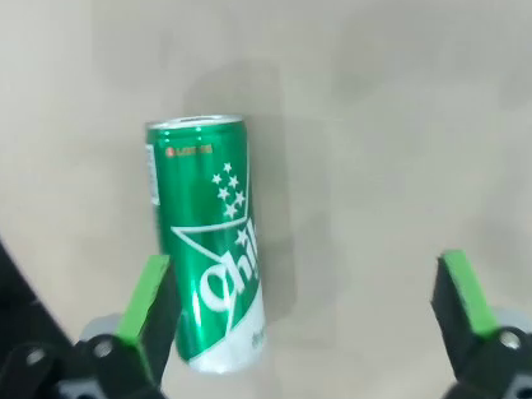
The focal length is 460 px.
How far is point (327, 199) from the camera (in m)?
0.25
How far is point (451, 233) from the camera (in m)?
0.24
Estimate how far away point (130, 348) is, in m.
0.09
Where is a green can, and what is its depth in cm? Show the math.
Location: (196, 154)
Opposite edges: (162, 249), (256, 240)
Apparent size = √((256 - 162)² + (249 - 240)²) = 94 px
True size ≈ 4.7 cm
Distance from the camera = focal length × true size / apparent size = 460 × 4.7 / 94 = 23.0 cm
